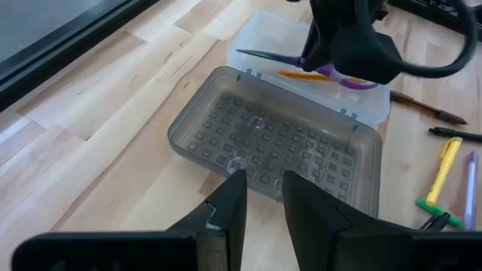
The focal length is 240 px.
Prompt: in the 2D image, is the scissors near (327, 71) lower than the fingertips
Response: No.

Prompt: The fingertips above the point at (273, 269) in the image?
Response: Yes.

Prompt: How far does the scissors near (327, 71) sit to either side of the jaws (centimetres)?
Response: Taken left-right from the claw, the scissors near (327, 71) is located 10.6 centimetres right.

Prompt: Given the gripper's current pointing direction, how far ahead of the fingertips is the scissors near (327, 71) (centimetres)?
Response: The gripper's remaining advance to be level with the scissors near (327, 71) is 25.5 centimetres.

